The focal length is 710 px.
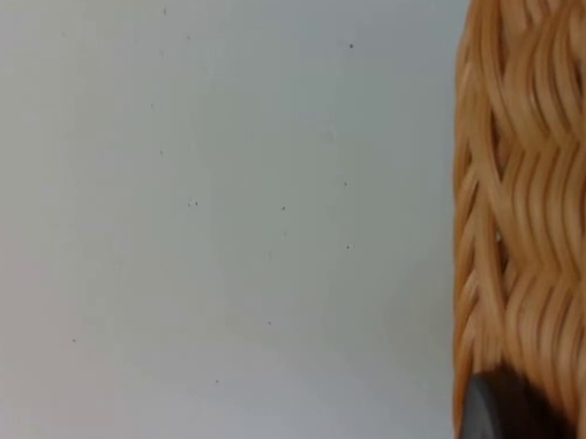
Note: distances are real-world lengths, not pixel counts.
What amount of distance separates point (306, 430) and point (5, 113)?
151 mm

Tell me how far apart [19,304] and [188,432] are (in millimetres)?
72

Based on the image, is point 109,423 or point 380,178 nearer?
point 109,423

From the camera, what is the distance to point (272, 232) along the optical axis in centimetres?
25.5

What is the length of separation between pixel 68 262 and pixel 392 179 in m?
0.126

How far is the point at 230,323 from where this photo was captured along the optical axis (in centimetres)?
24.8

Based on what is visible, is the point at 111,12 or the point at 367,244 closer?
the point at 111,12

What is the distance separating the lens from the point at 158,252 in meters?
0.237

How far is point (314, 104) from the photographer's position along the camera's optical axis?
0.262m

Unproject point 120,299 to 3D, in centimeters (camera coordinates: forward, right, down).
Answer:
(23.1, -5.6, 2.6)

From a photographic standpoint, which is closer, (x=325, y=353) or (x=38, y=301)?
(x=38, y=301)

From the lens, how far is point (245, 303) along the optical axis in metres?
0.251

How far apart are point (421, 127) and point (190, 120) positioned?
0.313 ft

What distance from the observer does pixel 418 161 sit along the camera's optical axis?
0.282 metres

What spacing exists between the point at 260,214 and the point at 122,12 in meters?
0.082

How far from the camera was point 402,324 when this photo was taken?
0.920 feet

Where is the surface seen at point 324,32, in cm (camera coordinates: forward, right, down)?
(26.3, 1.2, -6.9)

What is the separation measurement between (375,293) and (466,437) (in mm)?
156

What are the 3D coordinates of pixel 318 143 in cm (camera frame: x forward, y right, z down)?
(26.3, 1.0, -2.8)

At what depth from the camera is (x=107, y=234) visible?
0.229 meters

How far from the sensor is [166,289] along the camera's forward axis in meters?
0.238
